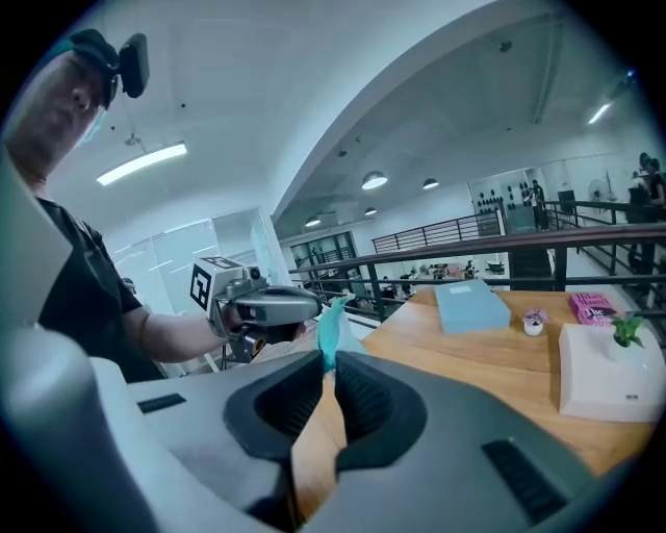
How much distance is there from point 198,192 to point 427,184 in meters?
5.756

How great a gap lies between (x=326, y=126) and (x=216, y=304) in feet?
4.917

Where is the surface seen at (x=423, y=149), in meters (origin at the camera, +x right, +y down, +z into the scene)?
(2.604, -3.528, 3.477)

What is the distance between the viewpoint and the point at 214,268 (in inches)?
6.96

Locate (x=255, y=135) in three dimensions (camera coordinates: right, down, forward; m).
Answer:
(-1.234, -2.173, 1.893)

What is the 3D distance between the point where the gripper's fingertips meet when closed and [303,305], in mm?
76

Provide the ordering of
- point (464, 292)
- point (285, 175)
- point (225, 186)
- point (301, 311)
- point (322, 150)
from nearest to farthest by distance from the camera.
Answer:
1. point (301, 311)
2. point (464, 292)
3. point (322, 150)
4. point (285, 175)
5. point (225, 186)

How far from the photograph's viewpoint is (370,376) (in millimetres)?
72

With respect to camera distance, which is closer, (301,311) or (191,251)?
(301,311)

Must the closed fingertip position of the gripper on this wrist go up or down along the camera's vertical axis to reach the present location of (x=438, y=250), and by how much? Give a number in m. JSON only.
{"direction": "up", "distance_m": 0.177}

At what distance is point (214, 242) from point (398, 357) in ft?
9.613

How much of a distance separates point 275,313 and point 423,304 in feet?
2.425

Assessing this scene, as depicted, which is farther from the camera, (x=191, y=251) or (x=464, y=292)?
(x=191, y=251)

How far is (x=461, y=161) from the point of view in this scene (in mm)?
3460

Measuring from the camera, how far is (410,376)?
65mm

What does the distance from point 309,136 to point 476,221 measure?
6038mm

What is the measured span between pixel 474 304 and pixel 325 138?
5.121 ft

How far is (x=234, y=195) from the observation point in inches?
91.89

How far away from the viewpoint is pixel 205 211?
6.893 ft

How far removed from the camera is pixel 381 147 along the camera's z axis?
323.5cm

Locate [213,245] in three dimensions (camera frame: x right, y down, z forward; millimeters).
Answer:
(-1983, -442, 2237)

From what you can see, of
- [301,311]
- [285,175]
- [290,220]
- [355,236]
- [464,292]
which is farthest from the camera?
[355,236]

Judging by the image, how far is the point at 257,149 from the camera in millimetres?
2186

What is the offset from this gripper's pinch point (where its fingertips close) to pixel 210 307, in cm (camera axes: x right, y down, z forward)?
(-14.9, -0.7, 6.2)

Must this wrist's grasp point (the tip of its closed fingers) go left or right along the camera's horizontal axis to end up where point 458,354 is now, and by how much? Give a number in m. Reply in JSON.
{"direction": "right", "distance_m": 0.378}

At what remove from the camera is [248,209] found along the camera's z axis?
2.457 m

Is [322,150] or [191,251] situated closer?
[322,150]
